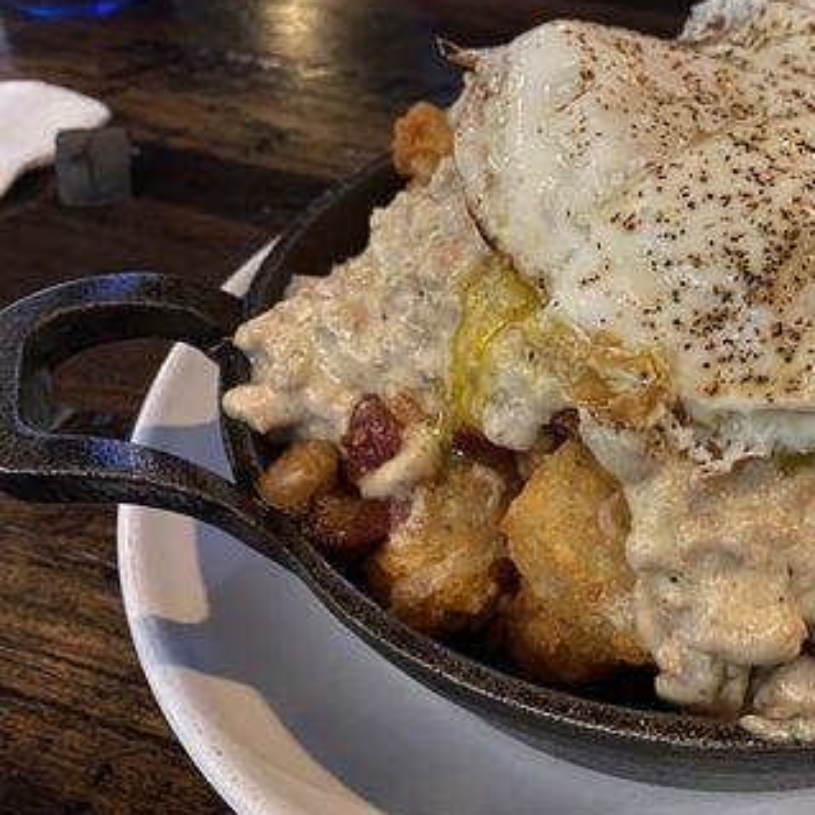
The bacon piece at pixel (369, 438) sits 344 mm from the camera.
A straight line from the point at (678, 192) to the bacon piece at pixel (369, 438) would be 69 mm long.
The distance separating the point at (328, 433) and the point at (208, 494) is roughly 31 mm.
